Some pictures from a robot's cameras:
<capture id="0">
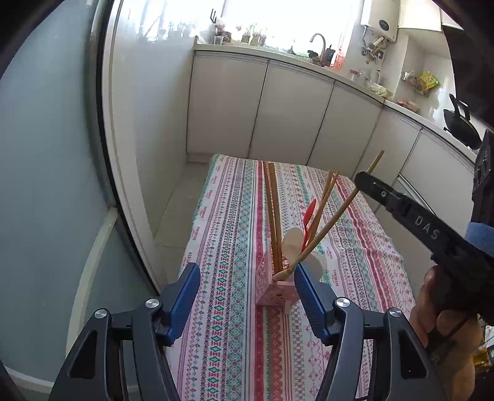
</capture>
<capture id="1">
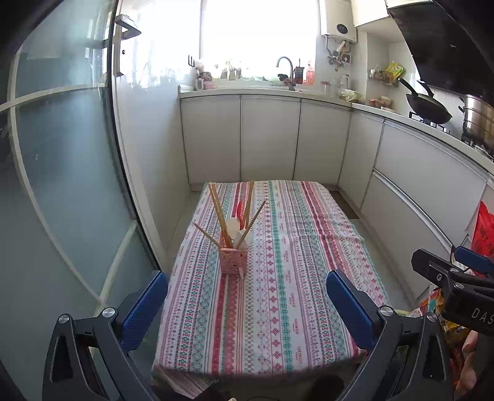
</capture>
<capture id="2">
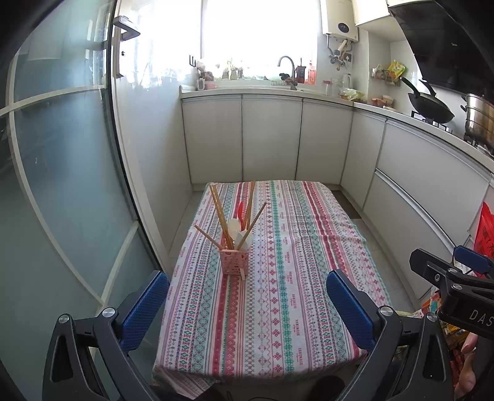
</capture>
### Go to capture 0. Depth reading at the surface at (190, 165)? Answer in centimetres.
It's roughly 118.0 cm from the lens.

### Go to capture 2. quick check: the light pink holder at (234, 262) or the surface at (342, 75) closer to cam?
The closer one is the light pink holder at (234, 262).

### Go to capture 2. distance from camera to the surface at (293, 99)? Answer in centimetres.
The depth is 106.8 cm.

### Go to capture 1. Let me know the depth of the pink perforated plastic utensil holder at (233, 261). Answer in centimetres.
45.9 cm from the camera.

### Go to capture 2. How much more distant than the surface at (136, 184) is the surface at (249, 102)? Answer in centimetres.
It's 64.3 cm deeper.

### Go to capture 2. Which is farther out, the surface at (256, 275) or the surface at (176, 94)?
The surface at (176, 94) is more distant.

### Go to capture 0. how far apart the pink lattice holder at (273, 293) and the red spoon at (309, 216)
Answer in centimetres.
Estimated: 12.7 cm.

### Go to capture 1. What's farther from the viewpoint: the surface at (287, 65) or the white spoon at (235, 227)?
The surface at (287, 65), it's more distant.

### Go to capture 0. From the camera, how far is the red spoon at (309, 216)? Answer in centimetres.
Somewhere near 26.4 cm.

